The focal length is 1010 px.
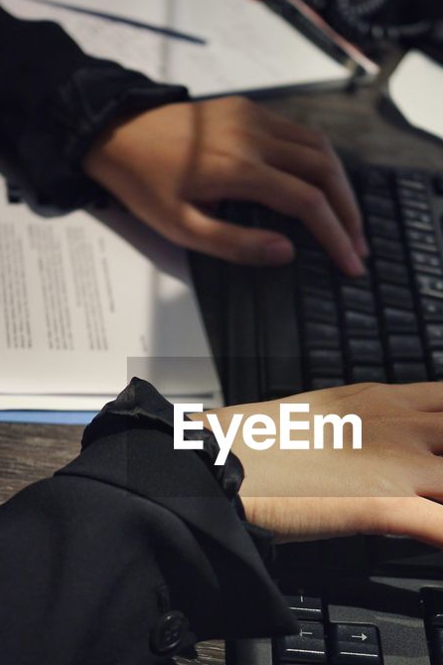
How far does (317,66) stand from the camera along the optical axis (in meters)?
0.88

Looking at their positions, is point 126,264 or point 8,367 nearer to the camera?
point 8,367

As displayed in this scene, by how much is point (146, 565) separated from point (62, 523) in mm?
43

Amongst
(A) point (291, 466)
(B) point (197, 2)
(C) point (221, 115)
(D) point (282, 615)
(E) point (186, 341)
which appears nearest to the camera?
(D) point (282, 615)

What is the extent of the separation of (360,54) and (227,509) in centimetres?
56

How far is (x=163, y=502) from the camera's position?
0.46m

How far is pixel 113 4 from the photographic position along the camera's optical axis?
893 mm

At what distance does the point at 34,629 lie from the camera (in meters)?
0.43

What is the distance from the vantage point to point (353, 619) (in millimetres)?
461

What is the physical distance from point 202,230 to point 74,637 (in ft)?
1.05

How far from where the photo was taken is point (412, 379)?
598 mm

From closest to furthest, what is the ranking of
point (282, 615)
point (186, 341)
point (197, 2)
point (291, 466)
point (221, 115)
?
1. point (282, 615)
2. point (291, 466)
3. point (186, 341)
4. point (221, 115)
5. point (197, 2)

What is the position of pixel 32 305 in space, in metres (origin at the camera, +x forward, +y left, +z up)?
(0.61, 0.11, 0.02)

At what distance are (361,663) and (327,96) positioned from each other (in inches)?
21.7

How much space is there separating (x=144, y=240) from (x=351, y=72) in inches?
11.3

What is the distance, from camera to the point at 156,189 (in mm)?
699

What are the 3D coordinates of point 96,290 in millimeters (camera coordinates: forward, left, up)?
(643, 78, 26)

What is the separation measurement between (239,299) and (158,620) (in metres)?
0.25

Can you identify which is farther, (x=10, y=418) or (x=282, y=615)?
(x=10, y=418)

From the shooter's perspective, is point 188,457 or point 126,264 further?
point 126,264

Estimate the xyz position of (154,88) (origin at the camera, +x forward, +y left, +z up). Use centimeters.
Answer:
(74, 5, 17)

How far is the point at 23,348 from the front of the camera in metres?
0.59

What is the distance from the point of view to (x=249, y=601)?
1.45 ft
